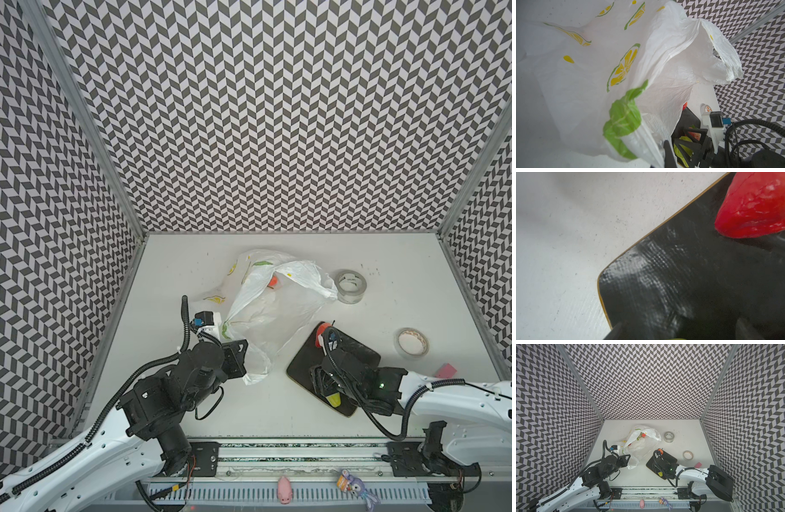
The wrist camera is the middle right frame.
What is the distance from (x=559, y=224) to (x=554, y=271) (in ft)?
0.163

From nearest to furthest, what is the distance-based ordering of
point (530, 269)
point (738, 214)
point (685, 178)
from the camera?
point (738, 214), point (685, 178), point (530, 269)

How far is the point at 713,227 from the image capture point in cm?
12.9

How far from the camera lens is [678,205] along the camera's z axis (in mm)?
150

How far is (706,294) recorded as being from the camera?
12.5 centimetres

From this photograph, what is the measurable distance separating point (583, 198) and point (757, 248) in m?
0.186

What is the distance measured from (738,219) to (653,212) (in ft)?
0.273

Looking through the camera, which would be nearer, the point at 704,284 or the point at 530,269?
the point at 704,284

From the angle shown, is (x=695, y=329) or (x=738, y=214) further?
(x=695, y=329)

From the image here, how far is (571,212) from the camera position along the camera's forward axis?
18.7cm

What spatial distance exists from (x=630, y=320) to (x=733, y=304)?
0.271ft

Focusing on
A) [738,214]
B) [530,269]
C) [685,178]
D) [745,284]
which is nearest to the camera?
[738,214]

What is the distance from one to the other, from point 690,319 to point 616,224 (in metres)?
0.111

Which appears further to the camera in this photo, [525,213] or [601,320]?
[525,213]

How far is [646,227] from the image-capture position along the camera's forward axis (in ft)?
0.518

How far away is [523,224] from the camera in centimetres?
20.6

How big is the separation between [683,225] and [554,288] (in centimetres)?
15.0

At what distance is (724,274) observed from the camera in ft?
0.406

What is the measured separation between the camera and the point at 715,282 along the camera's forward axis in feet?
0.408

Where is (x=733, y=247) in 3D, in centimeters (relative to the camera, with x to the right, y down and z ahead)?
(6.9, -0.7, 12.3)

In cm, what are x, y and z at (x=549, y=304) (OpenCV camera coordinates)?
(-10.5, 4.5, 18.1)

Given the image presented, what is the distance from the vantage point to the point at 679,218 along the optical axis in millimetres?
138

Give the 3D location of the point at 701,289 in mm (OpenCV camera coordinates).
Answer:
(41, 25, 127)
